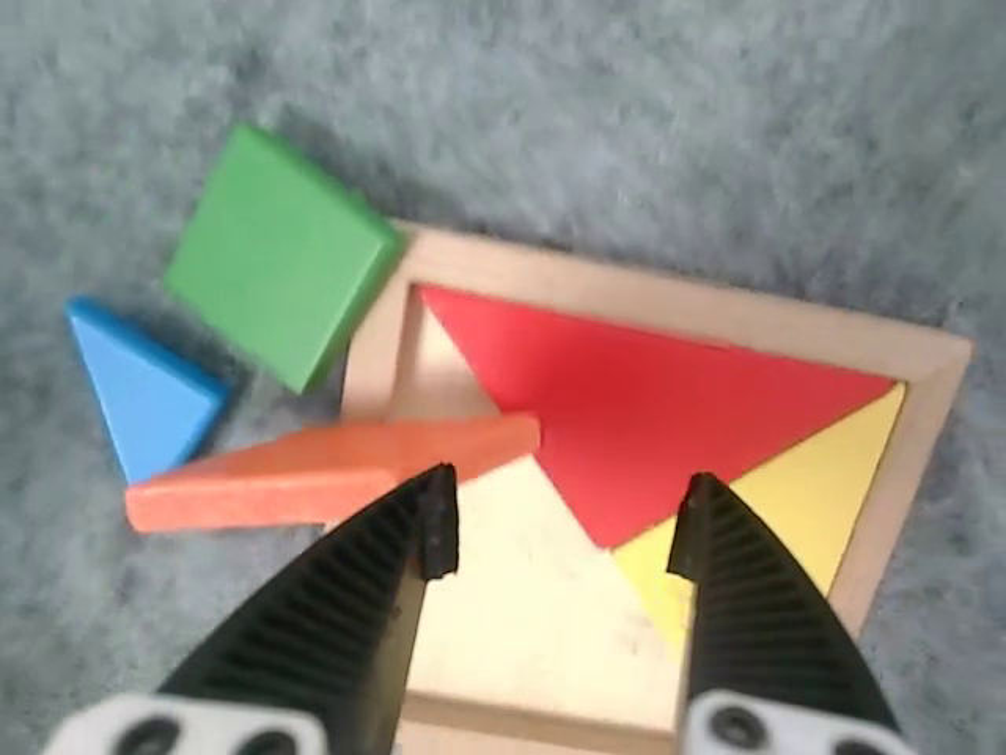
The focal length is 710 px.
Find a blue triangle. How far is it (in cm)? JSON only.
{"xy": [159, 401], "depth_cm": 14.4}
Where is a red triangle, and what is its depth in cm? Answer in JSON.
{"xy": [640, 409], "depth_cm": 14.6}
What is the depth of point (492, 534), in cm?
16.2
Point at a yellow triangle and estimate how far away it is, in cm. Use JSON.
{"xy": [808, 494], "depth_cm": 15.3}
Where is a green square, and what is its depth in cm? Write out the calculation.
Pixel: (285, 258)
Edges: (199, 203), (361, 318)
Size in the image = sqrt((361 - 199)^2 + (318 - 203)^2) = 199 px
Real size ≈ 3.6 cm
Distance = focal length * real size / size in the image = 710 * 3.6 / 199 = 12.8 cm
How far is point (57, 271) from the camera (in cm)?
14.6
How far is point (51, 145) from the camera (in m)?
0.138
